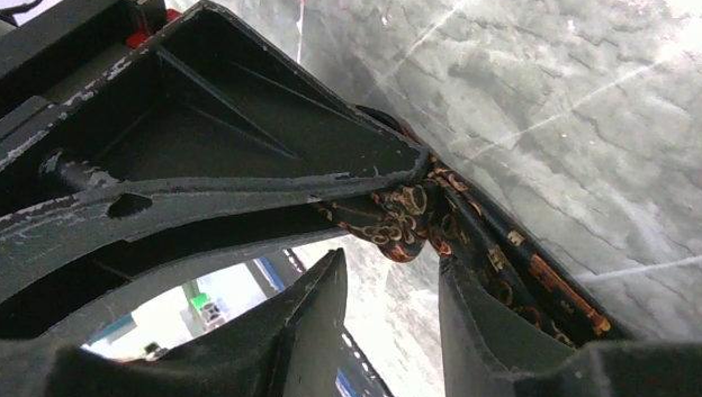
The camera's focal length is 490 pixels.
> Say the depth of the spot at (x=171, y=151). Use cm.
13.8 cm
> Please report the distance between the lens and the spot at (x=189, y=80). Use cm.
13.9 cm
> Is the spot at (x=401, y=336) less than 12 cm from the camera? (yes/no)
no
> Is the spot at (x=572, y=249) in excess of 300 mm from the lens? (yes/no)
no
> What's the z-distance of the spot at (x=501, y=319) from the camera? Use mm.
89 mm
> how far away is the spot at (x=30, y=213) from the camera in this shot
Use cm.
10.9 cm
